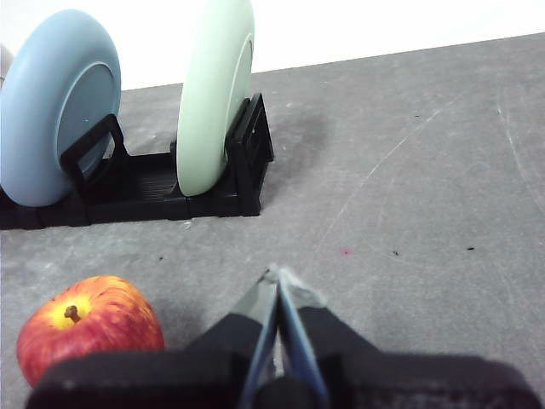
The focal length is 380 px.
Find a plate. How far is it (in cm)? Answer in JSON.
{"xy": [61, 89], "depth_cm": 32.4}
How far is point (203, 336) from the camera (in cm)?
8.5
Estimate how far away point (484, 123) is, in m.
0.431
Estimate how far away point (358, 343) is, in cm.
8.3
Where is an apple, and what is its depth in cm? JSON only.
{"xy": [100, 314], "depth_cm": 20.1}
